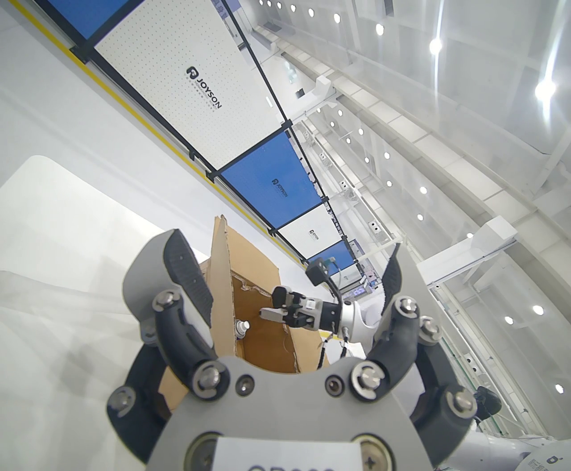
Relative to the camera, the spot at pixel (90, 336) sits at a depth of 12 inches.
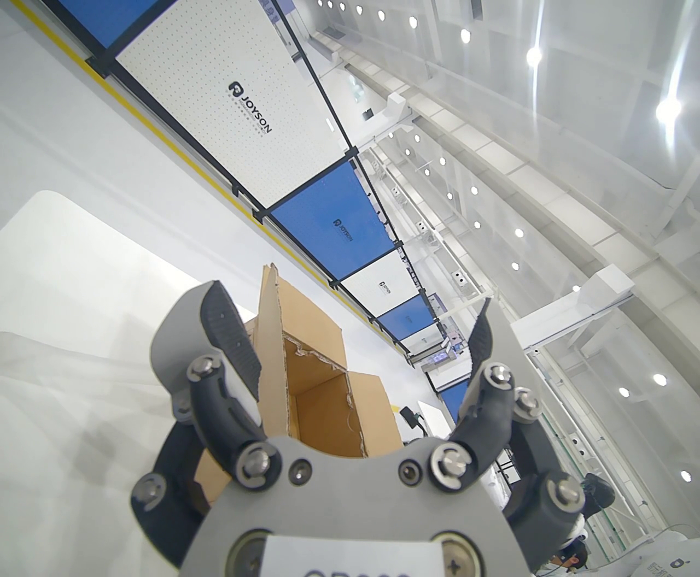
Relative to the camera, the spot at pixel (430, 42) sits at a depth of 321 inches.
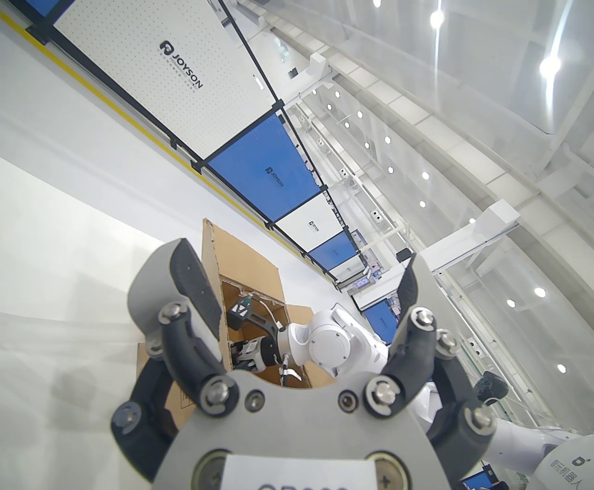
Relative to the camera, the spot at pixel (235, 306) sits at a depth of 16 inches.
